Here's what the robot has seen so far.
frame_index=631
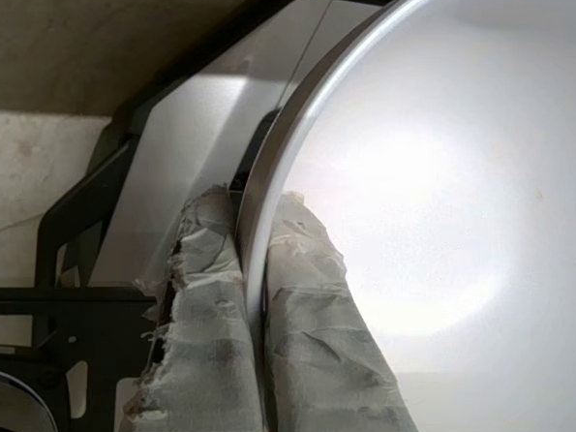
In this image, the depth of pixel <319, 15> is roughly 52.6 cm.
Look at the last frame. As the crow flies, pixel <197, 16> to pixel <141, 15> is 6.5 cm.
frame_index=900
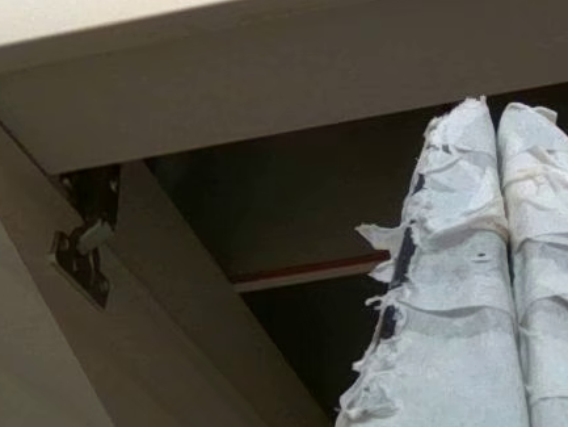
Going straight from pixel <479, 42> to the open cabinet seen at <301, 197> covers 46.8 cm.
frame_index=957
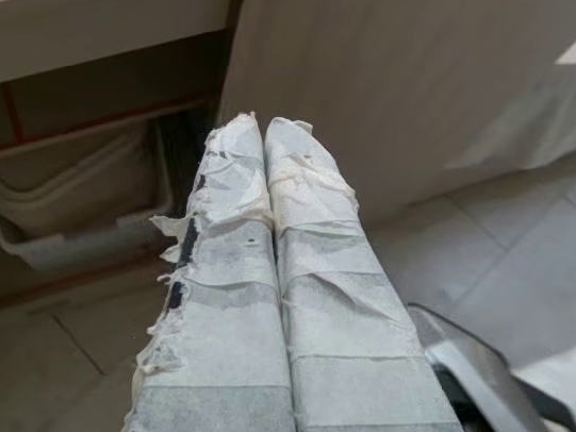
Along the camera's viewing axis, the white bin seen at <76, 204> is 94.7 cm out.
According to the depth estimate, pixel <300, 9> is 50.0 cm from the camera.
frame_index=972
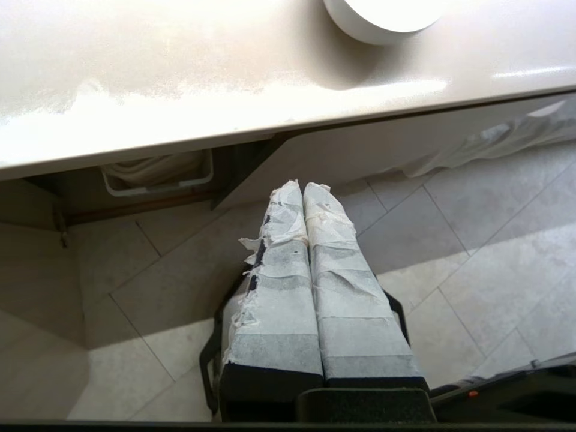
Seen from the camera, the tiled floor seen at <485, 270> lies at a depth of 154.2 cm.
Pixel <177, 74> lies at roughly 34.0 cm from the camera.
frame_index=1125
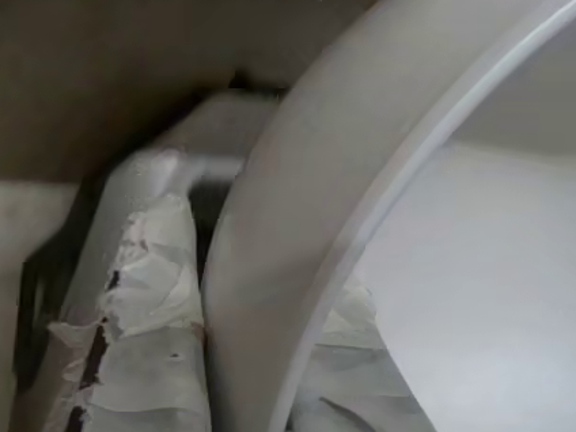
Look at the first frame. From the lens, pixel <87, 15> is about 68.7 cm away.
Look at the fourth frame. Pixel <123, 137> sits 31.8 cm from the camera.
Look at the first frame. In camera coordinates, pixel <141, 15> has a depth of 70.9 cm.
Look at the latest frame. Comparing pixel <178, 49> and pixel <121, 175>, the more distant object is pixel <178, 49>.
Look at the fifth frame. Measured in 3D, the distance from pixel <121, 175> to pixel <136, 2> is 32.7 cm.
